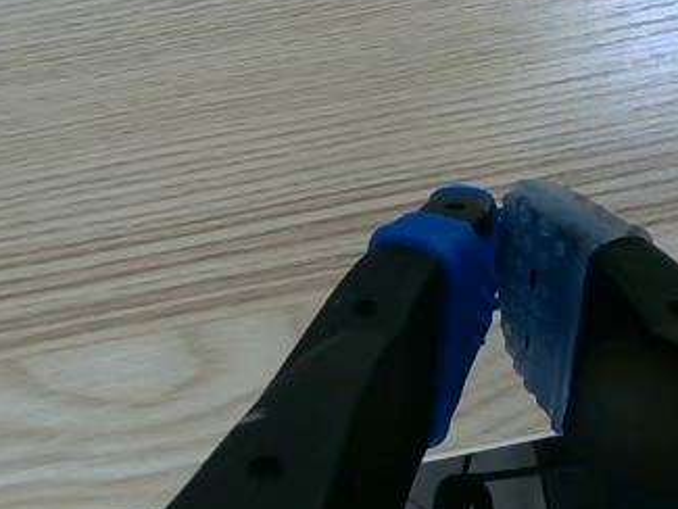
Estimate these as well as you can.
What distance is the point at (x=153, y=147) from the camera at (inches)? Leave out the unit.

7.1

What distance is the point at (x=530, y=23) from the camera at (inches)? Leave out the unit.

6.8

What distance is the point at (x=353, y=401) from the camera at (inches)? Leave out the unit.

3.0

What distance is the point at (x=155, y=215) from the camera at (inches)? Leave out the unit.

7.0

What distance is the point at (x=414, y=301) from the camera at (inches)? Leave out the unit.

3.7

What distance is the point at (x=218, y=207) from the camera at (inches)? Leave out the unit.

6.9

